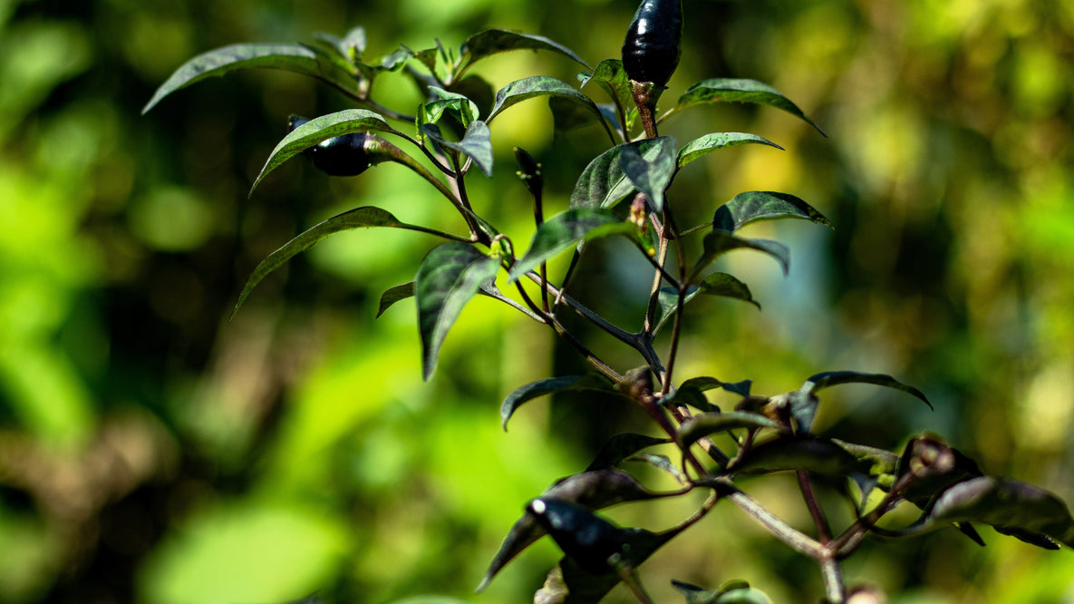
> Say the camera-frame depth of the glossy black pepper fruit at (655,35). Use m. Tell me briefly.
Depth: 0.284 meters.
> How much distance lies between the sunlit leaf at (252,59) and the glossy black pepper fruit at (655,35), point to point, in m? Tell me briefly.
About 0.080 meters apart.
